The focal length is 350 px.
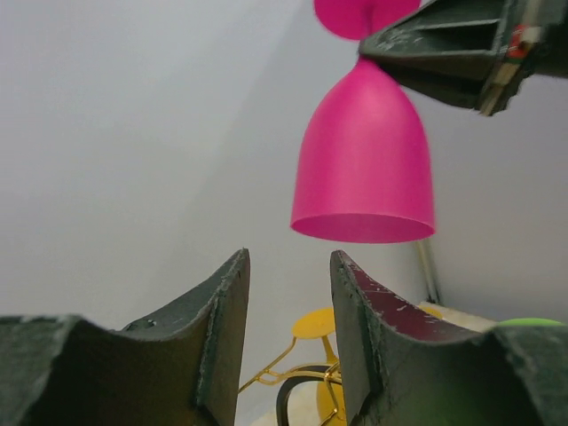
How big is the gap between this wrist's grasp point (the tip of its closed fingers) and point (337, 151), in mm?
65

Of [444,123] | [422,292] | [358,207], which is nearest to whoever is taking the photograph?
[358,207]

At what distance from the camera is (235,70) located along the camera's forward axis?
691mm

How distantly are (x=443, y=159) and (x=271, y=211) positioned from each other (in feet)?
1.333

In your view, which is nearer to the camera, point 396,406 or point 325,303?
point 396,406

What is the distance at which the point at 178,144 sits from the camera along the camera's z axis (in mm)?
637

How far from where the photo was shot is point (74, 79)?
0.557 metres

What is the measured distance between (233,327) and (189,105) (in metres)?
0.618

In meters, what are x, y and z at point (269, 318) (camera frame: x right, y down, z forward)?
(-0.040, 0.218, 0.724)

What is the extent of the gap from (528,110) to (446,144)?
173mm

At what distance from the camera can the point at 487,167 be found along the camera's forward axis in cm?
70.1

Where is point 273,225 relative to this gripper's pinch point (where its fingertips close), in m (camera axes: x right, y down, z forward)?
(-0.032, 0.007, 0.580)

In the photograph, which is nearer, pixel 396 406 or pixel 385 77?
pixel 396 406

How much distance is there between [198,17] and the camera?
658 mm

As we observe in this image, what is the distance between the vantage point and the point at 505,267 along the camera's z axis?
73.9 cm

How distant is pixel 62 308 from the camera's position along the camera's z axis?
54.9 centimetres

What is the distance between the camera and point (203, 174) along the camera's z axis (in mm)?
659

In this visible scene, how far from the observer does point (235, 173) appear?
69.0 centimetres

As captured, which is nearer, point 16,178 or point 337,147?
point 337,147

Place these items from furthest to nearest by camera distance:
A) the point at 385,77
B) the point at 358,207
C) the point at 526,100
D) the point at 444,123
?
the point at 444,123 > the point at 526,100 > the point at 385,77 > the point at 358,207

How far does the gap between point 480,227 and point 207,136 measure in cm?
61.3

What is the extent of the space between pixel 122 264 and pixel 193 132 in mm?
270

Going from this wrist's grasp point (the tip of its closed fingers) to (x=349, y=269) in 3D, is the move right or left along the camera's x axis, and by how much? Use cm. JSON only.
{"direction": "right", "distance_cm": 2.0}

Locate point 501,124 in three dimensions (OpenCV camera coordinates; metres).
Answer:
(0.405, -0.169, 0.652)

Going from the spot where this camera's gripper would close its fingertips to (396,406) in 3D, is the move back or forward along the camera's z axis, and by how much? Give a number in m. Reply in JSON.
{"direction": "back", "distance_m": 0.087}

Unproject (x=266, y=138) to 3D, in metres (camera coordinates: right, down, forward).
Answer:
(-0.046, -0.155, 0.722)

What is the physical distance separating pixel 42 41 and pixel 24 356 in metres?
0.683
